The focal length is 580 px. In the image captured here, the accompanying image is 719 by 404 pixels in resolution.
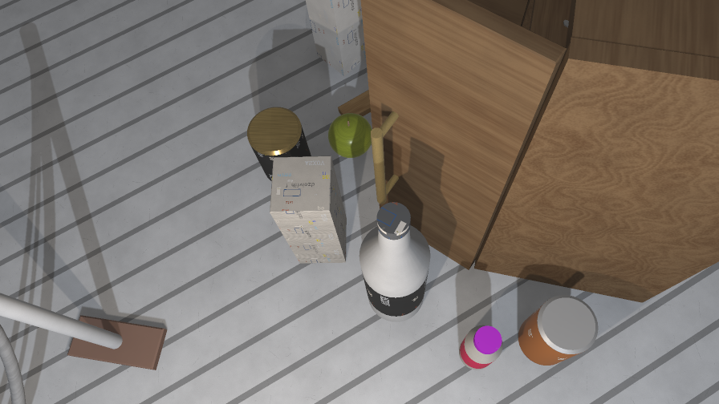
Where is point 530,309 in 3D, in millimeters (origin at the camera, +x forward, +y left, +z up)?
(769, -227, -143)

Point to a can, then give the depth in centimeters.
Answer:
[558,330], 63.8 centimeters

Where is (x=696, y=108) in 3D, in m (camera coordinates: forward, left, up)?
(0.365, -0.213, 0.059)

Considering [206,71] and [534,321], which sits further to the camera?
[206,71]

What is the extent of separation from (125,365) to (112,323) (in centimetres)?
5.9

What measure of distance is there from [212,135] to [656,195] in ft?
2.106

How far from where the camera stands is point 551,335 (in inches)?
25.05

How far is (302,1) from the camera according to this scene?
38.86 inches

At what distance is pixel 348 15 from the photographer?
32.09 inches

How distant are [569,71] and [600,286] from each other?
46.0cm

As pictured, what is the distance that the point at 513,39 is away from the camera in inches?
14.07

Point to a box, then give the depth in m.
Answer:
(309, 208), 0.624 m

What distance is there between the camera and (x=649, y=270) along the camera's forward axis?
64.7 centimetres

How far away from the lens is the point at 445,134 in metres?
0.509

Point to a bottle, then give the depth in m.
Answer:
[481, 347], 0.643 m

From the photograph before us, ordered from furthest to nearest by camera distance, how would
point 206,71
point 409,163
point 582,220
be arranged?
point 206,71
point 409,163
point 582,220

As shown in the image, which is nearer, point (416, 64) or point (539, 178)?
point (416, 64)

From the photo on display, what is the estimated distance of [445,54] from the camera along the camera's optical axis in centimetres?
41.0

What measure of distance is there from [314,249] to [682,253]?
16.53 inches

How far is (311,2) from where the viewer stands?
0.811 m
